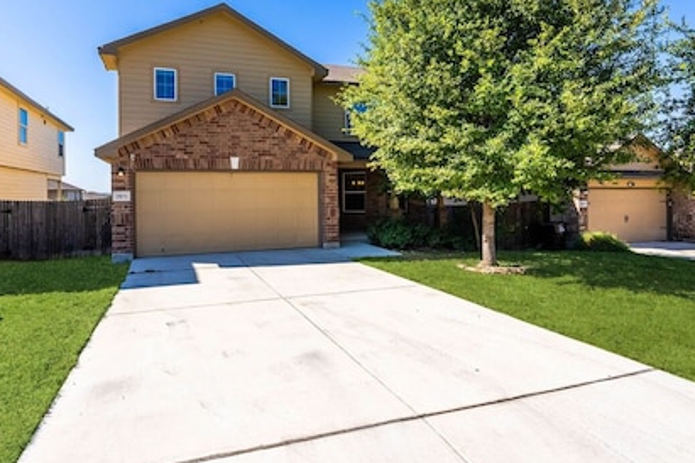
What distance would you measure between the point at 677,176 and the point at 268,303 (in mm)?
7931

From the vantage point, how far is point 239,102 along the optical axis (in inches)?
425

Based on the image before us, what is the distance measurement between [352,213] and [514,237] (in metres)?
5.51

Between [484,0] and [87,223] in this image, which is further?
[87,223]

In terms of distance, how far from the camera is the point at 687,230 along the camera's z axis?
18787 millimetres

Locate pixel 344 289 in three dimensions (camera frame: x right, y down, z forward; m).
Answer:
(-0.14, 1.02, 7.69)

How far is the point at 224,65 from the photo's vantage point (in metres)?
12.8

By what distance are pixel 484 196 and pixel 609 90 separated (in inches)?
114

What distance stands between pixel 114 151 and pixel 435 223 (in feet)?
34.8

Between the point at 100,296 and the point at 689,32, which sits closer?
the point at 100,296

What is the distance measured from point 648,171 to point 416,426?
727 inches

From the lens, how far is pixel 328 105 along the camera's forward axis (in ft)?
51.8

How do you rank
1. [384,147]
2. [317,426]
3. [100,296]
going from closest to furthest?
[317,426] → [100,296] → [384,147]

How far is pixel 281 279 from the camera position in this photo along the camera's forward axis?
8261 mm

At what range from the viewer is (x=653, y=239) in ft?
62.3

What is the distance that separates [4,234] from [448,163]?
11803mm

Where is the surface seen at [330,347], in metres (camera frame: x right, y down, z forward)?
(-0.25, 1.31, 4.94)

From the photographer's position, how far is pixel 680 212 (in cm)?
1877

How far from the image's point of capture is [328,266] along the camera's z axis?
987 cm

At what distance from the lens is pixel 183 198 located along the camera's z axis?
10.7 metres

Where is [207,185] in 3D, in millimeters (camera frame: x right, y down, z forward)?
(-3948, -1305, 10927)

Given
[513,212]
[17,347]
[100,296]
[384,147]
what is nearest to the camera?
[17,347]

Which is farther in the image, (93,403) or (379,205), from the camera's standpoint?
(379,205)
